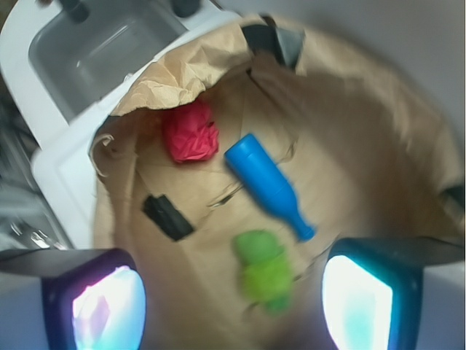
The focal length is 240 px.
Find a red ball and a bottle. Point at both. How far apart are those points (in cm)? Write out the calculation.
Red ball: pixel (190, 132), depth ≈ 20.6 cm
Bottle: pixel (268, 185), depth ≈ 21.3 cm
Gap in the image plane ≈ 8.2 cm
Depth gap = 21.3 - 20.6 = 0.7 cm
Total distance = sqrt(gap in the image plane^2 + depth gap^2) = sqrt(8.2^2 + 0.7^2) = 8.2 cm
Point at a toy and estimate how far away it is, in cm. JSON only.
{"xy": [263, 273], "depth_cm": 20.1}
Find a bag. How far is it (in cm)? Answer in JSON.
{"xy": [378, 139], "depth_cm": 19.3}
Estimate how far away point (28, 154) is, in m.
0.277
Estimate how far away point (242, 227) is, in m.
0.240
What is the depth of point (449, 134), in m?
0.133
